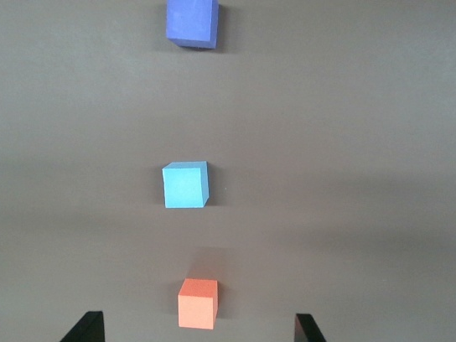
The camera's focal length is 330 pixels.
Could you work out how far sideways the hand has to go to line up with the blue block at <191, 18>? left by 29 mm
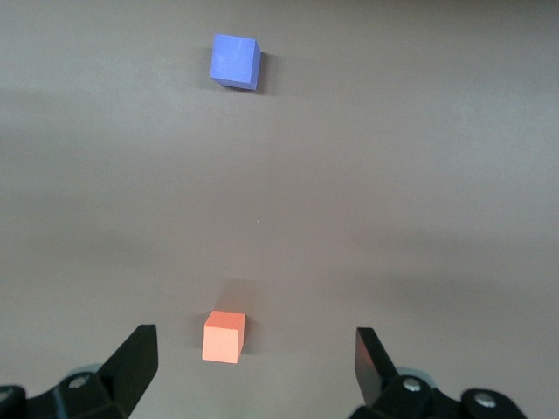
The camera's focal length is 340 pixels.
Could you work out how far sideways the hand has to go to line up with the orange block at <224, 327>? left by 83 mm
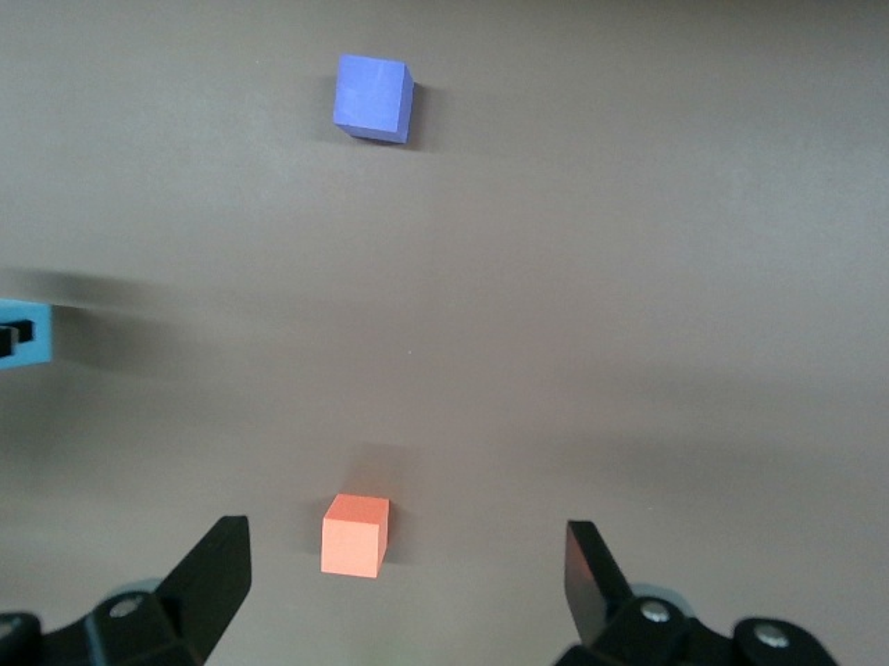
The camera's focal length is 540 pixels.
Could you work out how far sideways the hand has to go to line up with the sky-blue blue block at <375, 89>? left by 51 mm
